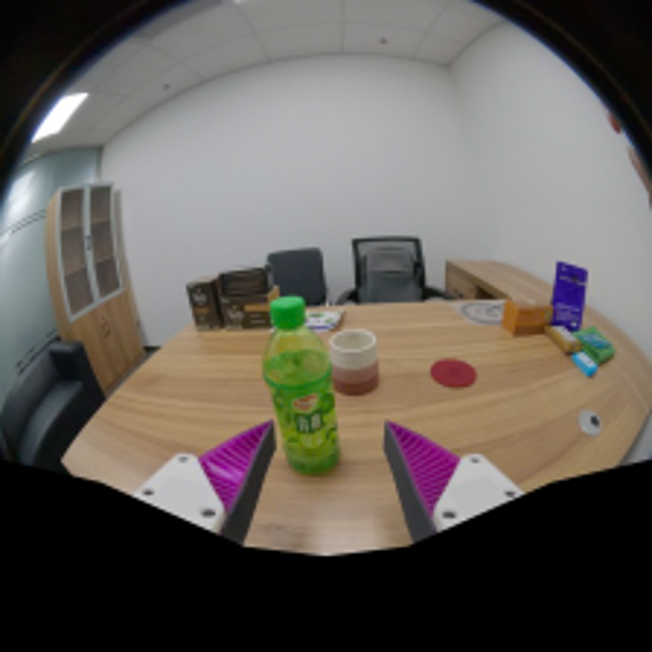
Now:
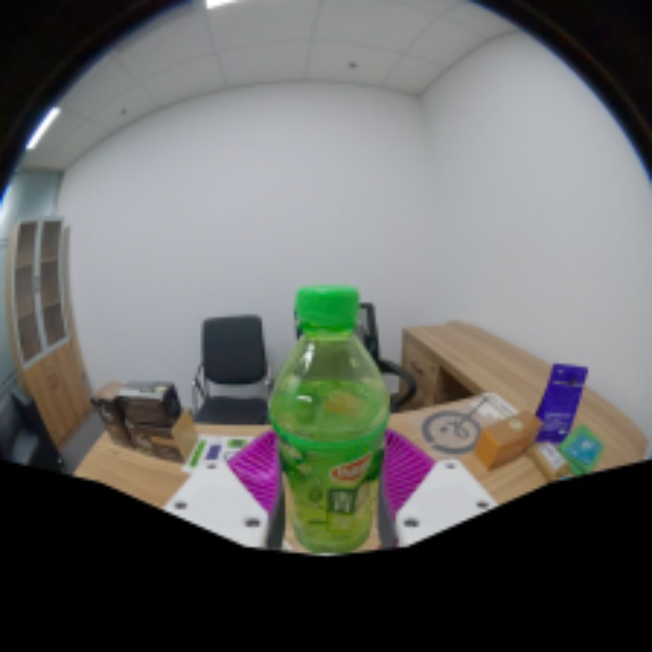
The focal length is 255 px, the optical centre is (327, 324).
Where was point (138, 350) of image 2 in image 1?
hidden
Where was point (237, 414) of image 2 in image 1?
hidden
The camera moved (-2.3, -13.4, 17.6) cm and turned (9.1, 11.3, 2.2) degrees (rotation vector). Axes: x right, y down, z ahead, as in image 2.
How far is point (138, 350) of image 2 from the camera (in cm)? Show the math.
In image 1: hidden, so can't triangulate
Estimated depth ≈ 151.0 cm
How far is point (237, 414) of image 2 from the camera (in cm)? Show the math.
In image 1: hidden, so can't triangulate
Estimated depth ≈ 121.6 cm
